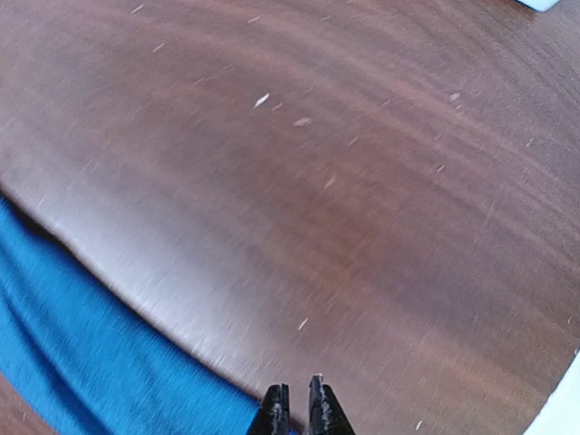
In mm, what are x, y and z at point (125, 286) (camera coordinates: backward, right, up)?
(-164, -90, -37)

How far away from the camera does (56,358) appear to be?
15.6 centimetres

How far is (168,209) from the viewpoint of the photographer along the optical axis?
162mm

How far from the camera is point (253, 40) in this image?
0.518 ft

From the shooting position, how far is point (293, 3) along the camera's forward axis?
6.16 inches

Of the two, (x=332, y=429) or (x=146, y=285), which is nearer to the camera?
(x=332, y=429)

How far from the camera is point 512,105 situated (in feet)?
0.489

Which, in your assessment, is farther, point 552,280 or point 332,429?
point 552,280

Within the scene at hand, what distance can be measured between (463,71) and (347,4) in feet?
0.239

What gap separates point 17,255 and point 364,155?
0.219 m

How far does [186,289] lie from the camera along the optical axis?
161mm

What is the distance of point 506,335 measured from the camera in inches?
5.92

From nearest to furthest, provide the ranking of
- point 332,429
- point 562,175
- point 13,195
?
point 332,429 < point 562,175 < point 13,195

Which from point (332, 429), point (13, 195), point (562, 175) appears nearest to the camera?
point (332, 429)

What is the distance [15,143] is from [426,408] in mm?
308

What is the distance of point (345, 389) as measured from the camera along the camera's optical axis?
0.514 feet

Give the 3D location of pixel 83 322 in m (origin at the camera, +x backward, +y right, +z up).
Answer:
(-0.160, -0.119, -0.060)

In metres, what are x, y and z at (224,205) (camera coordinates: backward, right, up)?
(-0.160, -0.032, 0.006)

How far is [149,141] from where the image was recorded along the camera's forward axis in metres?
0.162

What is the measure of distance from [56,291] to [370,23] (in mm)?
235

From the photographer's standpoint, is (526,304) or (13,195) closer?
(526,304)

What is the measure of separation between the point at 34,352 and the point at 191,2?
0.234m

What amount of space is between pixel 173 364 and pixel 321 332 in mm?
82
